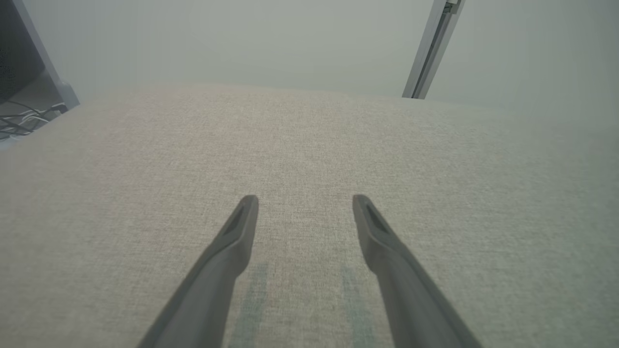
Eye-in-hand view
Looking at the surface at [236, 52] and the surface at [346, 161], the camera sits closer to the surface at [346, 161].
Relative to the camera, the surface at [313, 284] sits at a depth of 0.128 meters.
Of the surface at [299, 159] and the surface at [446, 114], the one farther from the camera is the surface at [446, 114].
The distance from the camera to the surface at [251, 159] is 0.201 meters.
